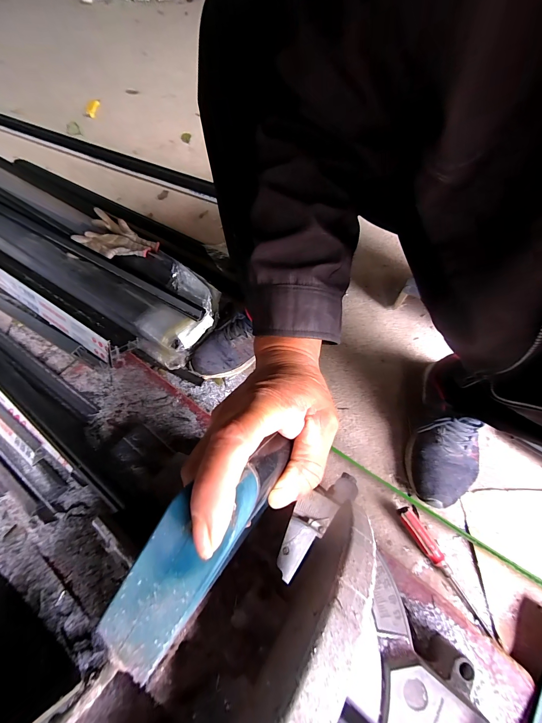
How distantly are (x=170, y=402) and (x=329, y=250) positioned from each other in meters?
0.438

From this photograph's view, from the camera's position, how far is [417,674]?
1.050ft

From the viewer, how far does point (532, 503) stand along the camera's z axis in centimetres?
48.2

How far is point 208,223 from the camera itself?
0.872 meters

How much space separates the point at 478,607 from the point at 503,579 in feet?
0.188

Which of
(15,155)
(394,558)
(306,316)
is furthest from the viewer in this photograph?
(15,155)

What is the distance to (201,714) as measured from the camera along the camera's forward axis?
0.207 m

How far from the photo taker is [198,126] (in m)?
1.141

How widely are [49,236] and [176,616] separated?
0.891m

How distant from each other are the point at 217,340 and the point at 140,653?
50.6 centimetres

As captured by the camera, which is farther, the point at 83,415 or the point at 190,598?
the point at 83,415

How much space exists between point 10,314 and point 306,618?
33.43 inches

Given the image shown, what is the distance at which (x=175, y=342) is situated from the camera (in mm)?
577

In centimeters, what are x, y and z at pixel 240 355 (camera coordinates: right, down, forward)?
(-6.3, -1.2, 59.8)

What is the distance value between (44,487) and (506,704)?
0.696 meters

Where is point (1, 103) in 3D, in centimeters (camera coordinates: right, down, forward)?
(-112.9, -108.0, 120.6)

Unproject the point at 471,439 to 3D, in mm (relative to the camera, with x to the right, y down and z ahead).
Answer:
(331, 128, 475)

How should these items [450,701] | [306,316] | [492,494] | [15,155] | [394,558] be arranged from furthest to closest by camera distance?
[15,155]
[492,494]
[394,558]
[450,701]
[306,316]

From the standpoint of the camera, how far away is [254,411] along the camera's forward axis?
0.554 feet

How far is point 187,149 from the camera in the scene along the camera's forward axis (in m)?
1.076

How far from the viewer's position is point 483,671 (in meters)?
0.370

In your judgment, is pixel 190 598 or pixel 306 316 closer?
pixel 190 598

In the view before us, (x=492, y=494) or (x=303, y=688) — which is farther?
(x=492, y=494)
